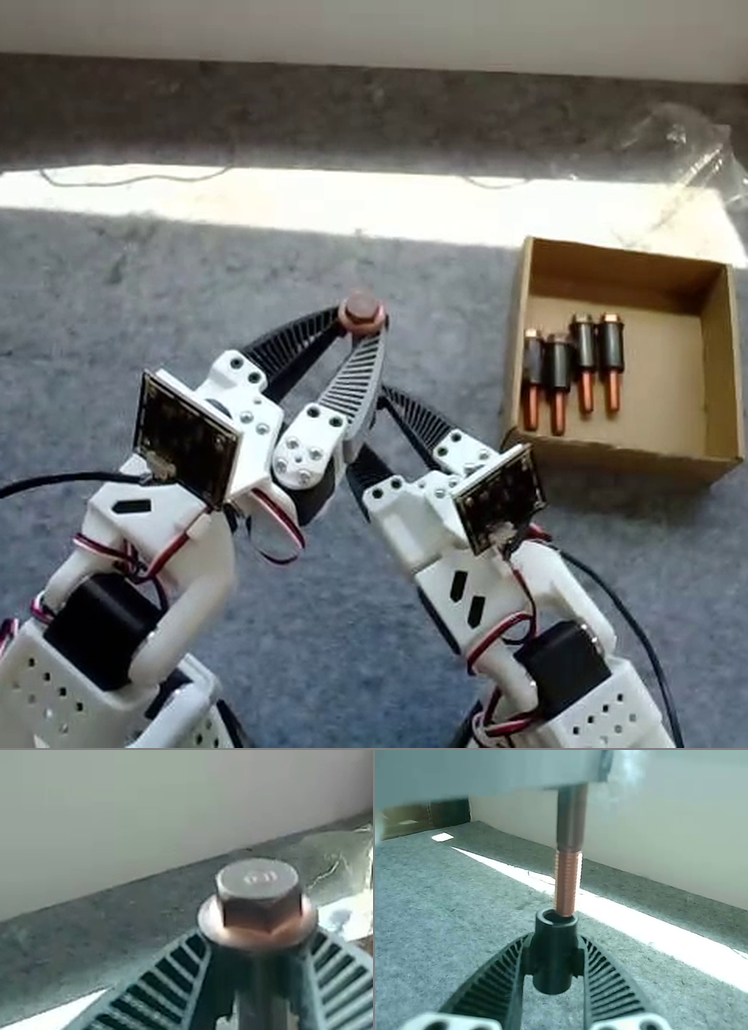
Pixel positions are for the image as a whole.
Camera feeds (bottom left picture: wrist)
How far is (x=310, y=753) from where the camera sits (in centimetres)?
58.6

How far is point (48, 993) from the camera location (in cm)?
44.7

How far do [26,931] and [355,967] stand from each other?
42.8cm

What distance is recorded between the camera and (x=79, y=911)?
0.528 m

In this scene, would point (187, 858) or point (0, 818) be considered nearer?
point (0, 818)

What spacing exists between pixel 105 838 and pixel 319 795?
215 millimetres

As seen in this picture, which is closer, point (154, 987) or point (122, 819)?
point (154, 987)

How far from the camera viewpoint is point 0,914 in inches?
20.56

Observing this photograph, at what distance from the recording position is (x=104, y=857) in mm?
539

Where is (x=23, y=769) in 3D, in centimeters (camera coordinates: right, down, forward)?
(-11.6, -8.7, 48.0)

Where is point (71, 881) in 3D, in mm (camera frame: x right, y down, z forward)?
(-91, -8, 536)

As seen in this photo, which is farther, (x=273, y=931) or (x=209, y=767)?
(x=209, y=767)

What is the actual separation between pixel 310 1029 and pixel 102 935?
40.5 cm

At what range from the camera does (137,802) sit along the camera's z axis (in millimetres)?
531

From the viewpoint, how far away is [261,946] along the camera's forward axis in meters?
0.111

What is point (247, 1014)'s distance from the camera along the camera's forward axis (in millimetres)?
120

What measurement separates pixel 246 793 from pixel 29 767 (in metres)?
0.190

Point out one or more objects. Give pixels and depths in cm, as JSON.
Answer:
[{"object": "bolt", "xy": [257, 901], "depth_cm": 10.9}]
